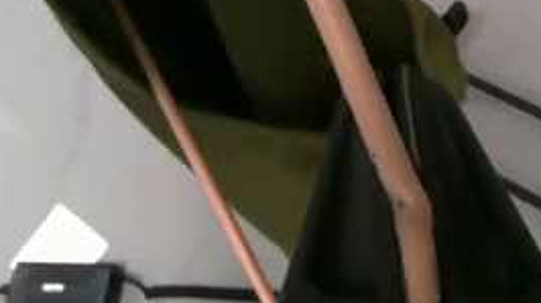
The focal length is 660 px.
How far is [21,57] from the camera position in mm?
1572

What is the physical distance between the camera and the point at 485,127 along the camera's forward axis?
113.0 cm

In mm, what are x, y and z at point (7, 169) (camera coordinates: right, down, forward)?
(-551, 36, 1455)

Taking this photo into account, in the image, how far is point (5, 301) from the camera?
50.82 inches

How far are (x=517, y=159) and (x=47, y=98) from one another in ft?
3.296

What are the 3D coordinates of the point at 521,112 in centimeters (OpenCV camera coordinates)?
(44.5, -6.8, 111.9)

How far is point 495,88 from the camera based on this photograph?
3.737 feet

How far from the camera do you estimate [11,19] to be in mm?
1637

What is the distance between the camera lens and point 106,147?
1389mm

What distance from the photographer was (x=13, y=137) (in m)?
1.486

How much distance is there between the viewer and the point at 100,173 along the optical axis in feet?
4.496

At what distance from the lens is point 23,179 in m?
1.430

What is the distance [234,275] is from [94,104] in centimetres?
51.5

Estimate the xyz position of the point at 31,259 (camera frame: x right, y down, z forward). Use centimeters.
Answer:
(-46.0, 20.8, 134.8)
